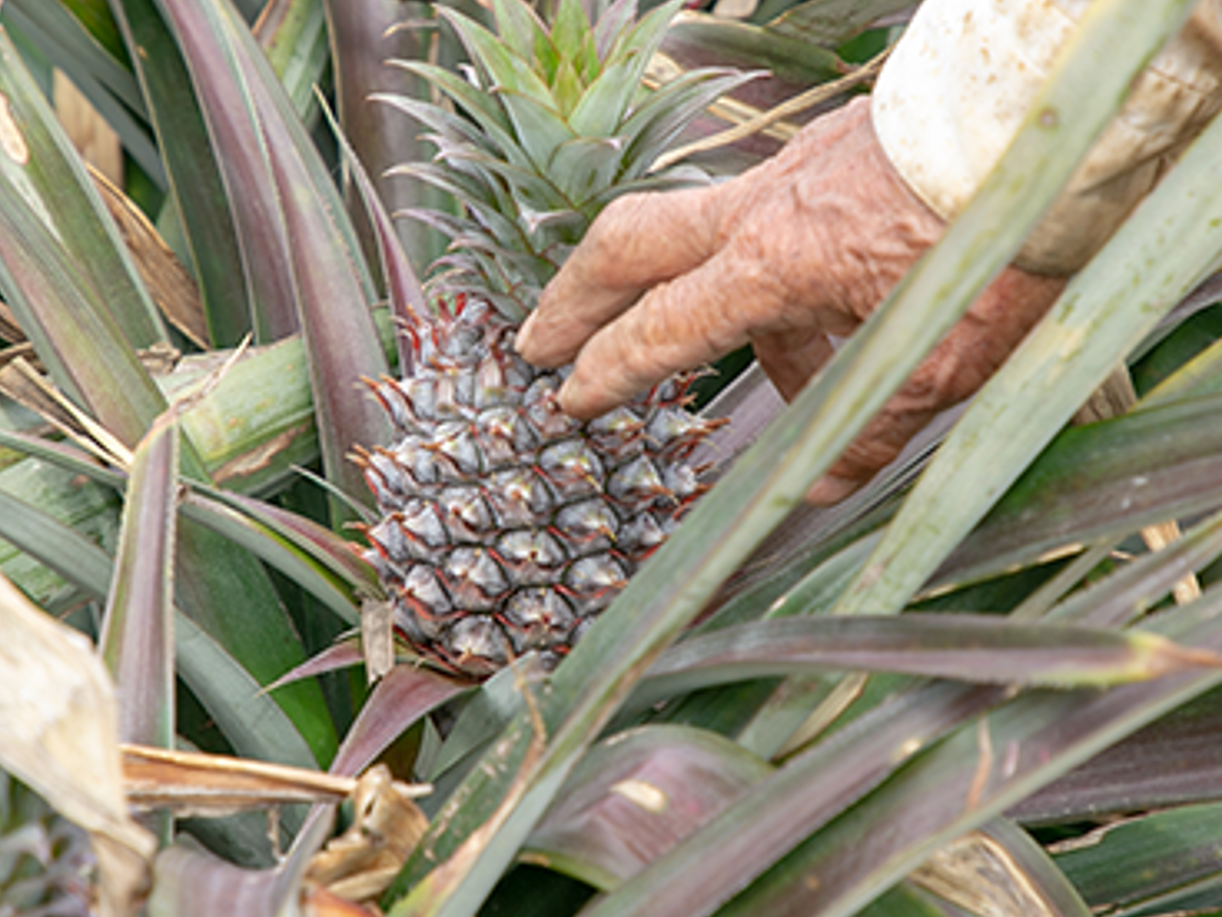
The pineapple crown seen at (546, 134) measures 12.1 cm across.
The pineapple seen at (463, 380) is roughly 9.6 cm across.
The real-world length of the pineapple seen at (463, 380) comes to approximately 23.3 cm.
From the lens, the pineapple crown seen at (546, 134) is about 60.1 cm away.
